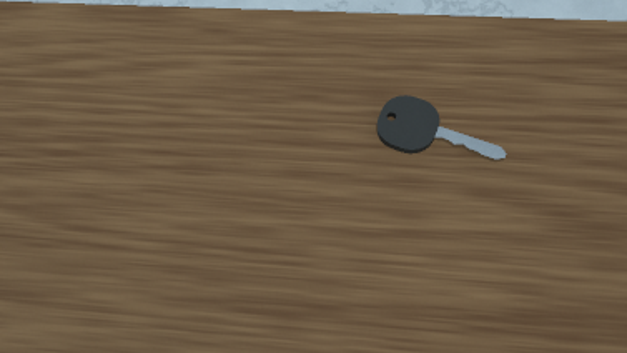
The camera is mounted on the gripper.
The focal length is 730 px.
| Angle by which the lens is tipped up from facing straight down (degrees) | 26 |
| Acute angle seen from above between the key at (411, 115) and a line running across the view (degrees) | 23 |
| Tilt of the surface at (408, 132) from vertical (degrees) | 90 |
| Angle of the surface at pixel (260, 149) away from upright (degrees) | 90 |
